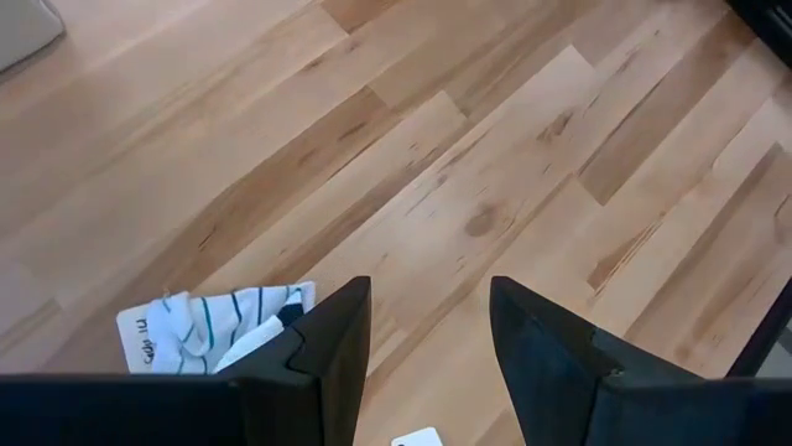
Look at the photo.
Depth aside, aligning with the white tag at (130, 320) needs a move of 191 millimeters to the left and 95 millimeters down.
